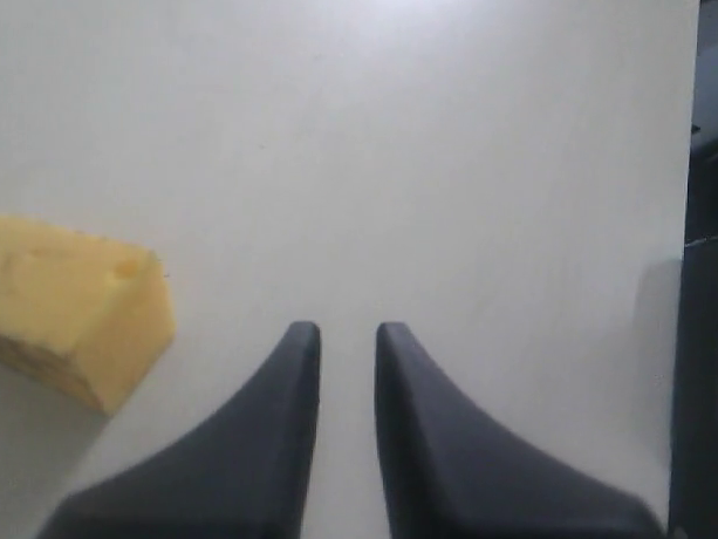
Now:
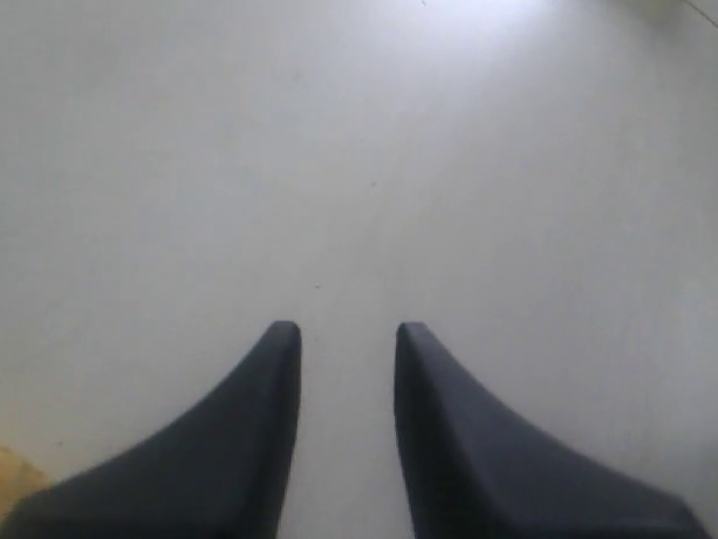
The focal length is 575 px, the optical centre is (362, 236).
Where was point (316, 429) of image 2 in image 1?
[251, 269]
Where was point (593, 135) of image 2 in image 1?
[517, 33]
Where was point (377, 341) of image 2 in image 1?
[308, 200]
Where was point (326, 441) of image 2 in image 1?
[259, 279]
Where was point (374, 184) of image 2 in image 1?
[305, 63]
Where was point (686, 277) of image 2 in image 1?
[597, 162]
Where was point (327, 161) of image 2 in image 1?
[259, 38]
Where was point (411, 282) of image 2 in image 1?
[341, 152]
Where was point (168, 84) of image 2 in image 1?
out of view
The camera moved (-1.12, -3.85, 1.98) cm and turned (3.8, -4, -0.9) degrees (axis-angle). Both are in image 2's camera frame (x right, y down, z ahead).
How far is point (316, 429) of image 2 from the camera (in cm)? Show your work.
Match in image 1: (251, 269)
Lens distortion: small
Corrected for the turn = (251, 269) rotated by (-3.8, 4, 0.9) degrees = (291, 305)
Parallax in y = 305 - 429 = -124 px
Pixels from centre = 305 - 236 = 69 px
Depth = (focal length × move down - pixels from centre × move ahead) / parallax = (575 × (-3.85) - 69 × 1.98) / (-124) = (-2213.75 - 136.62) / (-124) = -2350.37 / (-124) = 19.0 cm
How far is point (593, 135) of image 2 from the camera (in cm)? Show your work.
Match in image 1: (517, 33)
Lens distortion: small
Corrected for the turn = (517, 33) rotated by (-3.8, 4, 0.9) degrees = (560, 74)
Parallax in y = 74 - 135 = -61 px
Pixels from centre = 74 - 236 = -162 px
Depth = (focal length × move down - pixels from centre × move ahead) / parallax = (575 × (-3.85) - (-162) × 1.98) / (-61) = (-2213.75 - (-320.76)) / (-61) = -1892.99 / (-61) = 31.0 cm
